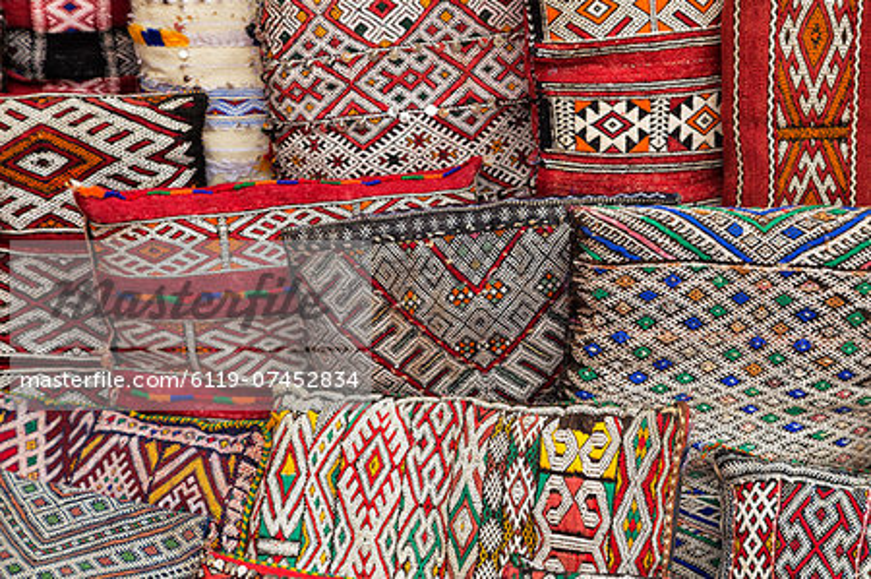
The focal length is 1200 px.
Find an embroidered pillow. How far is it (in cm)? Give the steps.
Position in the image: (225, 266)
Opposite edges: (105, 308), (477, 169)
Size in the image = √((477 - 105)² + (308 - 169)²) = 397 px
True size ≈ 56.0 cm
Distance = focal length × true size / size in the image = 1200 × 56.0 / 397 = 169.3 cm
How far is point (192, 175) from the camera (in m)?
1.814
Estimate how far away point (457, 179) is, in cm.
171.3
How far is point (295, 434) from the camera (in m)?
1.549
